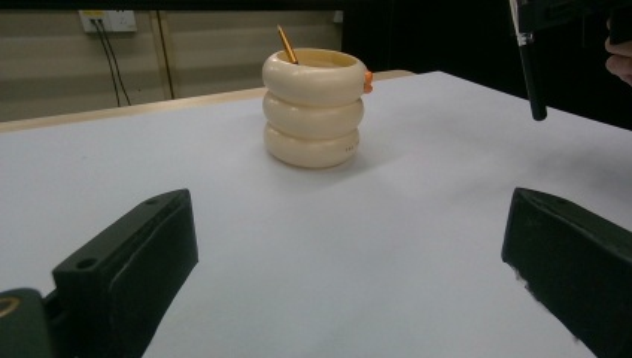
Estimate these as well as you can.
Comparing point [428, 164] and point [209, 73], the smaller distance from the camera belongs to point [428, 164].
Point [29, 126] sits 408 millimeters from the camera.
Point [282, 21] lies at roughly 1625 millimeters from the camera.
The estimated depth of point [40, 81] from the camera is 1143 millimeters.
